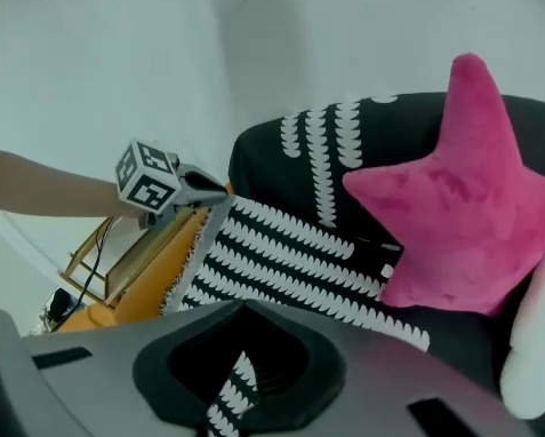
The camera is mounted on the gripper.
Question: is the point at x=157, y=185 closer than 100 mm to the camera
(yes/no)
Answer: No

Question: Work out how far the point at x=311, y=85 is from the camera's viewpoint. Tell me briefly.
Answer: Around 322 mm.

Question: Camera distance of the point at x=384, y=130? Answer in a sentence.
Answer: I'd estimate 261 mm.

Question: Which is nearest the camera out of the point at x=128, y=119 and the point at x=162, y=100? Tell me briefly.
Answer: Looks like the point at x=162, y=100.

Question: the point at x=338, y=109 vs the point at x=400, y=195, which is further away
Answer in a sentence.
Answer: It's the point at x=338, y=109.

